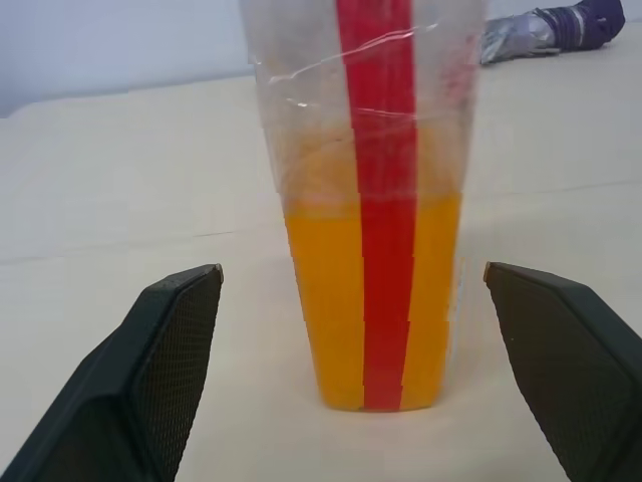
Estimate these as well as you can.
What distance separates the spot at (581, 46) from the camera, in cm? 44.1 centimeters.
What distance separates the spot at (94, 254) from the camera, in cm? 23.1 centimeters.
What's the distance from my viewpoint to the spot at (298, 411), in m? 0.137 meters.
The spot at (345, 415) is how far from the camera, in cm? 13.5 centimeters.
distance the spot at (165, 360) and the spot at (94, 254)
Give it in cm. 19.7 centimeters.
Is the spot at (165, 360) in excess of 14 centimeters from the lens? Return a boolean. False
